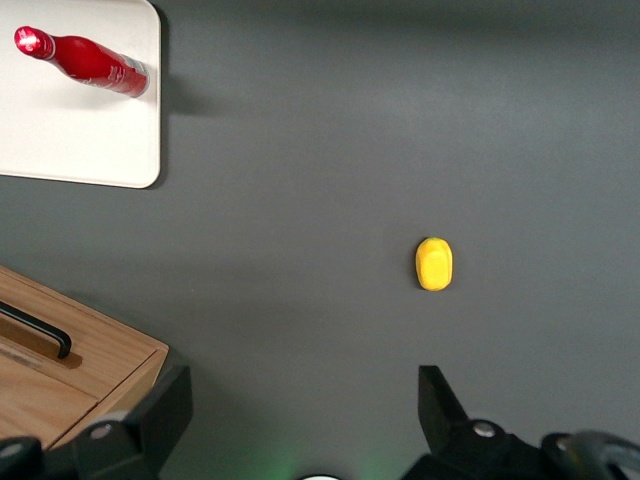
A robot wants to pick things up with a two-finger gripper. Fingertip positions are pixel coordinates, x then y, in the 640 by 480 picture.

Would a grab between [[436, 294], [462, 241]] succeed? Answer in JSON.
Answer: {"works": false, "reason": "slips"}

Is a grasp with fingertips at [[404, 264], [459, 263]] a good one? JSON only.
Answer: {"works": true}

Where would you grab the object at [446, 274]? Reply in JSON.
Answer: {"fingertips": [[408, 262], [455, 260]]}

